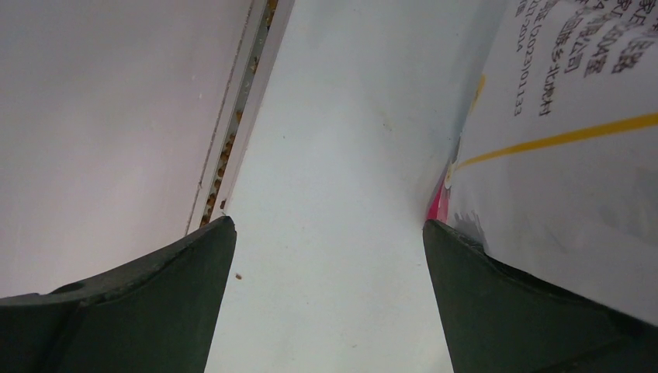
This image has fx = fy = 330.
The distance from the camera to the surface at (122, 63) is 169 millimeters.
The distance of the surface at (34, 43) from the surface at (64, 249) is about 121 millimeters.
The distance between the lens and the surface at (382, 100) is 210 millimeters.
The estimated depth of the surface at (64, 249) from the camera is 194 millimeters.
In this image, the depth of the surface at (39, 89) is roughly 138 millimeters.
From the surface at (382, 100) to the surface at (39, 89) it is 171 millimeters.
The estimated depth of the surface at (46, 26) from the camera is 129 millimeters.
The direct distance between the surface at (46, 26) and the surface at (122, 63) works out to 40 millimeters.
